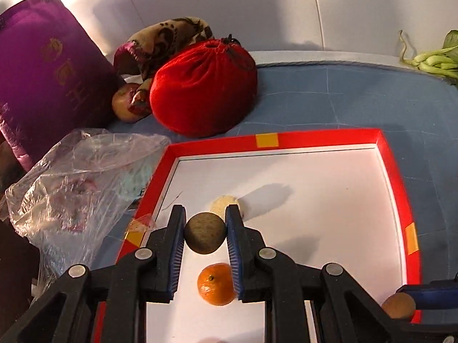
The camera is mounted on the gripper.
> Is the round brown fruit nearer to the camera than the red drawstring pouch, or the other way round?
round brown fruit
> Is the purple bag nearer to the camera than the red-rimmed tray, or the other way round?
red-rimmed tray
> Would a ruler show the round brown fruit as wider than 1 centimeter?
Yes
> Any idea how far the red drawstring pouch seen at (205, 91) is from the round brown fruit seen at (206, 232) (cm)? A rough figure will do. Just the number.
21
